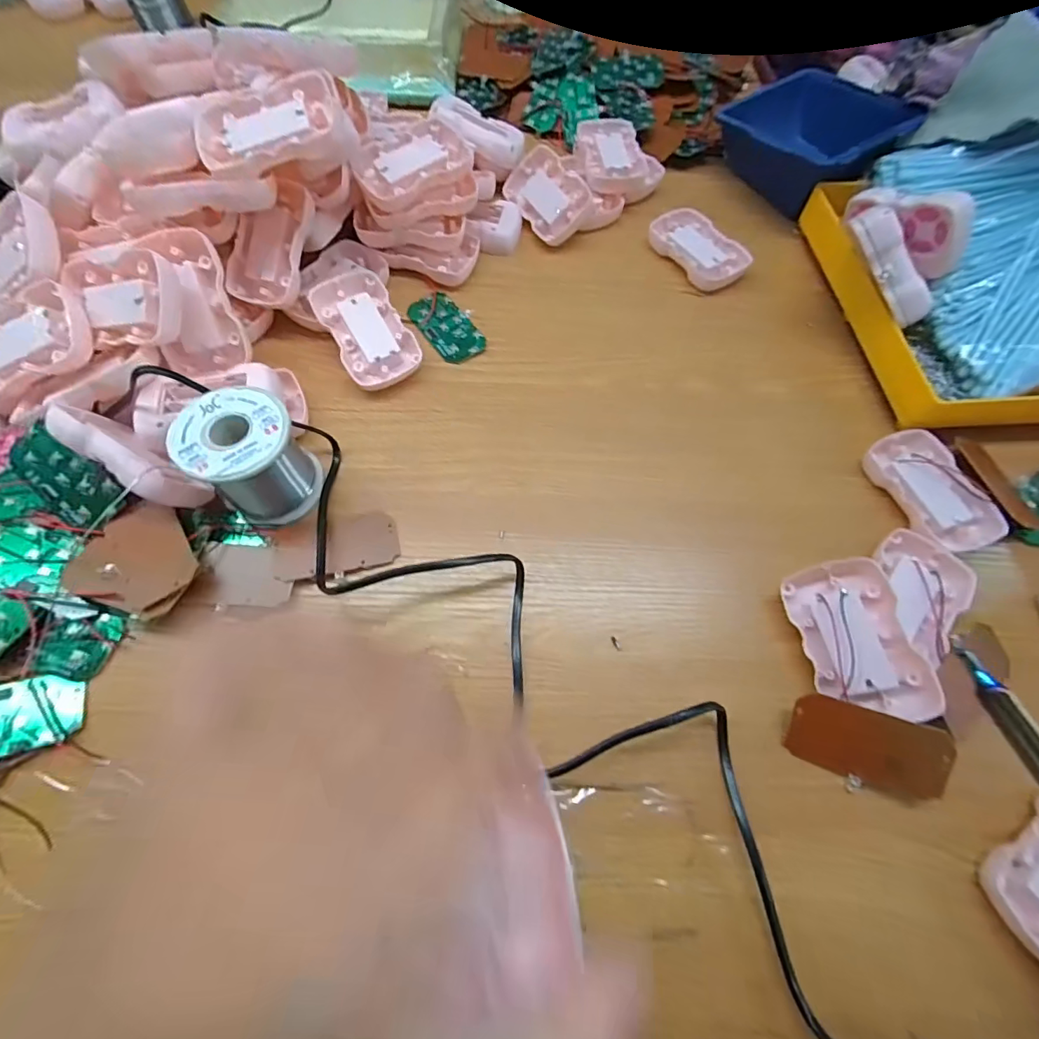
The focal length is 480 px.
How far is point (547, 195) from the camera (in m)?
0.423
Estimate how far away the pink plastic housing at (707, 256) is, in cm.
42.4
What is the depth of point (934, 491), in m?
0.319
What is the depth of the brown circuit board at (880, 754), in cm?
25.5
